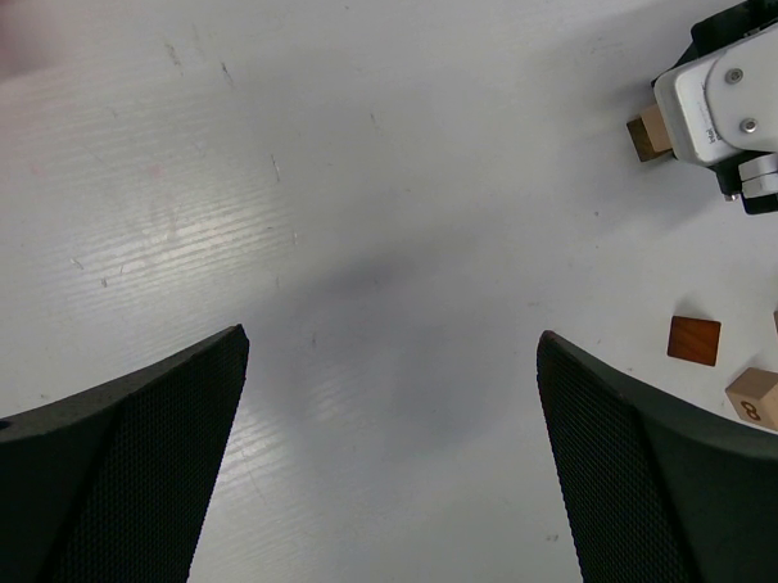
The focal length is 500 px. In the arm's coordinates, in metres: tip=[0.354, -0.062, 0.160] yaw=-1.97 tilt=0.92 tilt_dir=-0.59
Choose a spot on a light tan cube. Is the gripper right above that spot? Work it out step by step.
Light tan cube: at (763, 396)
Spot straight below the gripper: (337, 309)
Error right in the picture ≈ 0.297 m
Error up in the picture ≈ -0.060 m
Picture right, in the arm's axes = (cos(yaw), sin(yaw)) = (cos(-1.97), sin(-1.97)) = (-0.389, -0.921)
Picture up, in the arm's axes = (-sin(yaw), cos(yaw)) = (0.921, -0.389)
Move = error right * picture right + error up * picture up = 0.297 * (-0.389, -0.921) + (-0.060) * (0.921, -0.389) = (-0.171, -0.250) m
Goal = tip + move = (0.354, -0.062) + (-0.171, -0.250) = (0.183, -0.312) m
Length of the move = sqrt((-0.171)^2 + (-0.250)^2) = 0.303 m
Lined up (within 0.02 m)? 0.303 >= 0.02, so no
